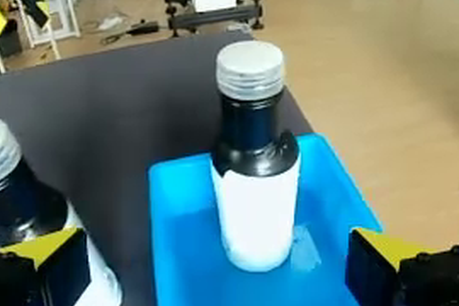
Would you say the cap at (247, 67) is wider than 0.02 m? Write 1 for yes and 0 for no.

1

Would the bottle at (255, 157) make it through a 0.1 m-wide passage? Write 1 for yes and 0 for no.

1

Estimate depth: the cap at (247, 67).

Depth: 0.199 m.

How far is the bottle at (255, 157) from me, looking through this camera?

It's about 0.224 m away.

